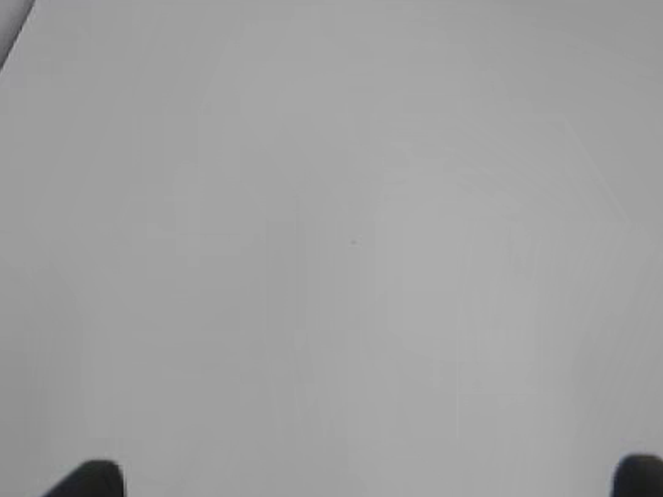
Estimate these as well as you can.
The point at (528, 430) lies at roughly 0.396 m from the camera.
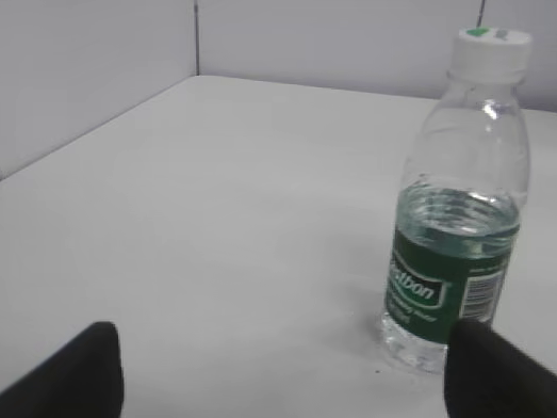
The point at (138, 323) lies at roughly 0.316 m from the camera.
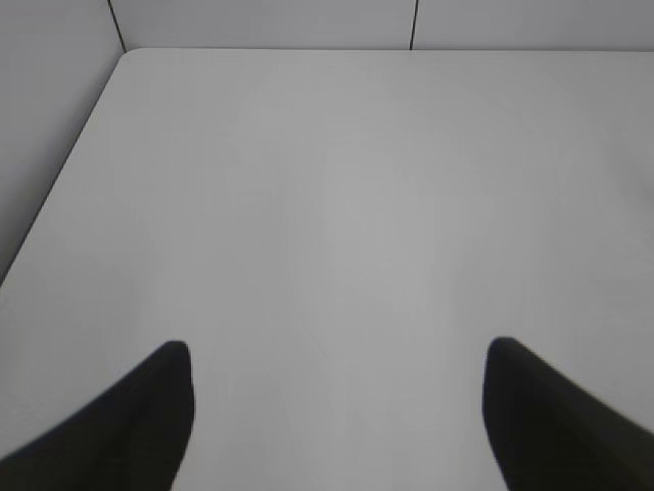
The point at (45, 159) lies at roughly 0.521 m from the camera.
